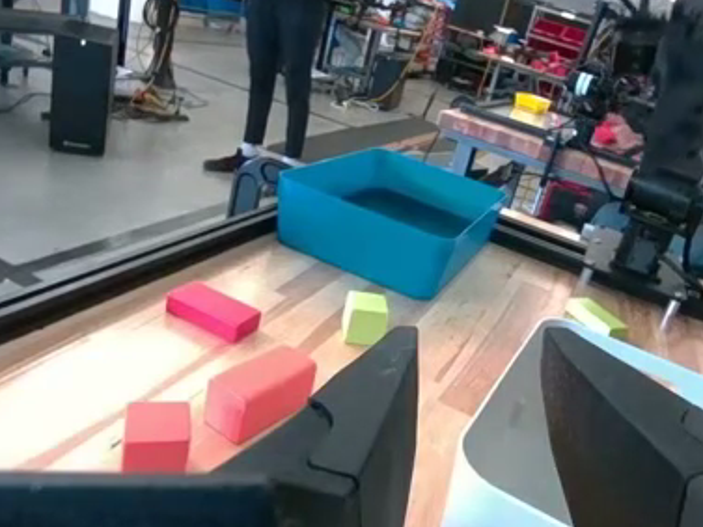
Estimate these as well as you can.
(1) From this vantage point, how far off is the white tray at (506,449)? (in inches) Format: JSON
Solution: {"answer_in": 15.2}
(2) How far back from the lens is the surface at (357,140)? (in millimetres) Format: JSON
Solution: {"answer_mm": 3903}
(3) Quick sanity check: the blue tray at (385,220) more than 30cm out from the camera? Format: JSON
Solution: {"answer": true}
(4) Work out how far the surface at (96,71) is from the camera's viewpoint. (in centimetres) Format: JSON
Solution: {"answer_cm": 307.2}
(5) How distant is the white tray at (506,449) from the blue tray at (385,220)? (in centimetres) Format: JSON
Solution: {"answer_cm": 23.8}
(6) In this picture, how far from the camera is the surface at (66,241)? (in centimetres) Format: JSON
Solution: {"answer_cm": 239.0}
